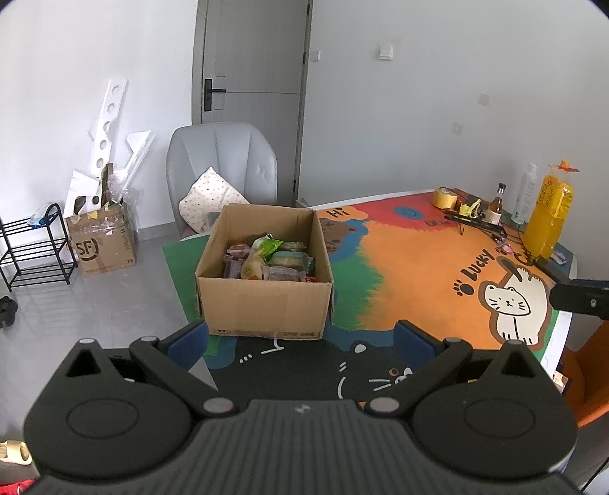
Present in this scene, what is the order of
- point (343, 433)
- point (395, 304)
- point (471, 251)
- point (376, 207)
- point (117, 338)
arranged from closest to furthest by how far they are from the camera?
point (343, 433) → point (395, 304) → point (471, 251) → point (376, 207) → point (117, 338)

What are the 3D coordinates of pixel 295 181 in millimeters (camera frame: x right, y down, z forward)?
(-57, -622, 2350)

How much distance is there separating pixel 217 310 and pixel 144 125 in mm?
1724

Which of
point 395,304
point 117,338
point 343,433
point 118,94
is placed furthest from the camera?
point 118,94

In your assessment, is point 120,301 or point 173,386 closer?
point 173,386

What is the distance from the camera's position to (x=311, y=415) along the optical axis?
56 millimetres

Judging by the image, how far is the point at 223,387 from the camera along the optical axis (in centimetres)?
29.1

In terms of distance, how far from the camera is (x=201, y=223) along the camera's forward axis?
101.3 cm

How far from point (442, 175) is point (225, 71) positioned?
1.52 metres

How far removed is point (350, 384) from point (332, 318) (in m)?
0.11

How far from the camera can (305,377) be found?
1.030 ft

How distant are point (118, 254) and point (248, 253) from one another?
1499mm

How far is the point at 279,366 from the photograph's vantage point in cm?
32.4

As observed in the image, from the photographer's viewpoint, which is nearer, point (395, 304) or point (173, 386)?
point (173, 386)

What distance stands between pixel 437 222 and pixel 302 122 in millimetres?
1694

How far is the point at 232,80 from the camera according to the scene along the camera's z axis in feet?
5.38

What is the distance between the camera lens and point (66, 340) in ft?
3.38

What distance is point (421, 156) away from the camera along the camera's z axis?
50.59 inches

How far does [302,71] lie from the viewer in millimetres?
1857

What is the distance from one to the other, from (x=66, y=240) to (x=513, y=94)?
251.8cm

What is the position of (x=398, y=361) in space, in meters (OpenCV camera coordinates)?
(0.126, 0.139, 0.338)

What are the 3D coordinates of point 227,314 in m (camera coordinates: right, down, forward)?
(-0.088, 0.070, 0.322)

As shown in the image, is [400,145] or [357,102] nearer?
[400,145]
